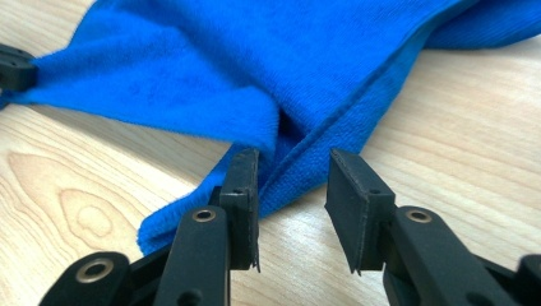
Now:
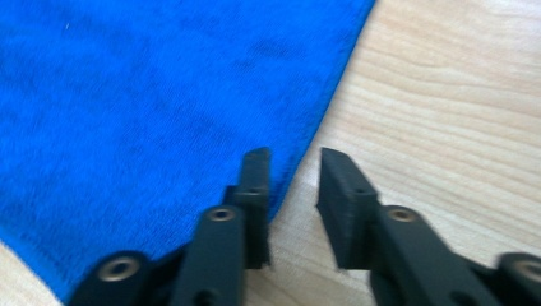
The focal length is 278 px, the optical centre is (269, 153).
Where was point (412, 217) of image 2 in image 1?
on the gripper
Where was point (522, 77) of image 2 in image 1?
out of view
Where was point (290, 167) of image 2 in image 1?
moved
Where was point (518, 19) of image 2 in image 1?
out of view
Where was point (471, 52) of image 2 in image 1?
out of view
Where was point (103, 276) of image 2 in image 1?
on the gripper
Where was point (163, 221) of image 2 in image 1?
out of view
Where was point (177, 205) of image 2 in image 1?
out of view
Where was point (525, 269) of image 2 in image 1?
on the gripper
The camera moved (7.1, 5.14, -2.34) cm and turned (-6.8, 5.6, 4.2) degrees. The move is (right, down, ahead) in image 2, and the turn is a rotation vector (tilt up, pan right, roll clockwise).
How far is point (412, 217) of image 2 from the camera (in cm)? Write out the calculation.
Same point in image 1: it moves with the camera, so can't triangulate
Estimated depth ≈ 6.8 cm
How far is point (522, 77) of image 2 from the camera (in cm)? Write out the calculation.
Same point in image 1: out of view, so can't triangulate
Estimated depth ≈ 14.3 cm
